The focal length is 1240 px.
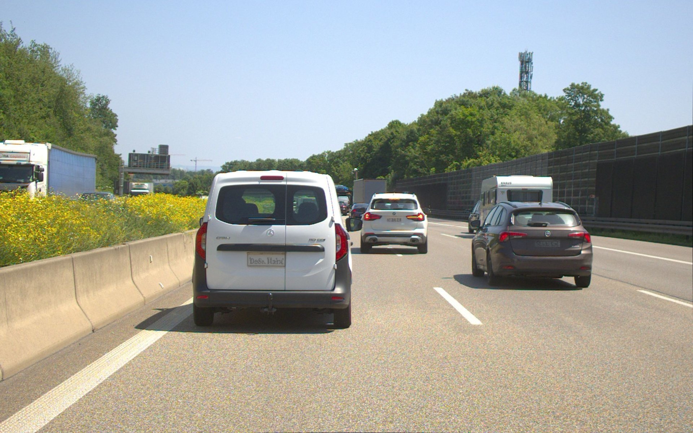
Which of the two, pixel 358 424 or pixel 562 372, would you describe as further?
pixel 562 372

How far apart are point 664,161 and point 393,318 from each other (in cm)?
4463

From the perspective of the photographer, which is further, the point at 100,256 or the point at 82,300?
the point at 100,256

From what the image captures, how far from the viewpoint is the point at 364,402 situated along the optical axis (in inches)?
360

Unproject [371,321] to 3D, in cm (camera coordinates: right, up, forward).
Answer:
(34, -132, 1505)

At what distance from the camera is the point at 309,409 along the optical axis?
8.80 meters

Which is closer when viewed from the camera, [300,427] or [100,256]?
[300,427]

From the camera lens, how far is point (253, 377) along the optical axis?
402 inches

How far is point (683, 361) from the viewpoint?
460 inches

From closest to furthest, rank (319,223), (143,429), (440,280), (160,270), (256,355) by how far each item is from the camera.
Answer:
1. (143,429)
2. (256,355)
3. (319,223)
4. (160,270)
5. (440,280)

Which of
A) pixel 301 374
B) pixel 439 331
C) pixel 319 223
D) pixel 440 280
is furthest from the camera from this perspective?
pixel 440 280

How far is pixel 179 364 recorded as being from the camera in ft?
36.2

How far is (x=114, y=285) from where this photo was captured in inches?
586

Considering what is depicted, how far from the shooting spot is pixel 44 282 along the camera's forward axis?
37.7 ft

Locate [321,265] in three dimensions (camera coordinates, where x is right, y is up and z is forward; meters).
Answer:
(-0.23, -0.54, 12.83)

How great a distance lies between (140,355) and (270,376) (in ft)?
5.95

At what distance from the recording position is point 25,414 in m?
8.34

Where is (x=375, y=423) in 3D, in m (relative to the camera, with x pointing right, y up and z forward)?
(0.21, -1.40, 8.24)

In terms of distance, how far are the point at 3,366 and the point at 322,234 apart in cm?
413

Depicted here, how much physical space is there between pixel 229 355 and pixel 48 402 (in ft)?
9.88

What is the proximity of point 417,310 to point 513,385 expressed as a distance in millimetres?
6539

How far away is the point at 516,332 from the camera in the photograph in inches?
551

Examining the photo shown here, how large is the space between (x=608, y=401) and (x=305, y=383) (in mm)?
2389
